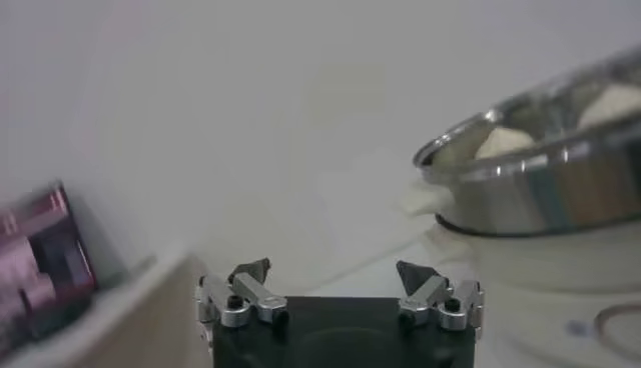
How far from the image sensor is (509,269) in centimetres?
30.1

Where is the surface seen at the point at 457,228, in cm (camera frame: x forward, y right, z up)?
(33.2, 13.7, -4.4)

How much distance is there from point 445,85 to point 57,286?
903 millimetres

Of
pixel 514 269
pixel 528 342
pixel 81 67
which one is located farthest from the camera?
pixel 81 67

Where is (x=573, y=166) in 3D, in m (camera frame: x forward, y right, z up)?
(0.230, 0.177, 0.013)

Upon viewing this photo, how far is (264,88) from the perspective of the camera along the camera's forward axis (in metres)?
0.663

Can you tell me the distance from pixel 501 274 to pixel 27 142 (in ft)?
3.007

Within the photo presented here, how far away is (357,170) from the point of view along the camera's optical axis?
0.684 metres

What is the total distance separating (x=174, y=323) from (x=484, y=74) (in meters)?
0.864

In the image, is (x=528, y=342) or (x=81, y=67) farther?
(x=81, y=67)

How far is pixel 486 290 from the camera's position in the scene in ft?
1.156

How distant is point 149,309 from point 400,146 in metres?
0.677

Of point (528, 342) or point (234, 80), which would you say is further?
point (234, 80)

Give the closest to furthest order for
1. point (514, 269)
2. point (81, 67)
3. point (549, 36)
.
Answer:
point (514, 269) < point (549, 36) < point (81, 67)

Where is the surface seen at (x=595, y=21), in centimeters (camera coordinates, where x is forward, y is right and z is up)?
(61.3, 51.3, 30.8)

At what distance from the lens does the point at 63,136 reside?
2.295 feet

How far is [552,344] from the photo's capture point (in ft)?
0.998

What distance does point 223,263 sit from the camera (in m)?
0.734

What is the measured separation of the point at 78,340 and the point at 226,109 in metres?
0.452

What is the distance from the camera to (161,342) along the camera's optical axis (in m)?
0.779

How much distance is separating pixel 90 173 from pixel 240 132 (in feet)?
1.142

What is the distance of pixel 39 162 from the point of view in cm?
71.3
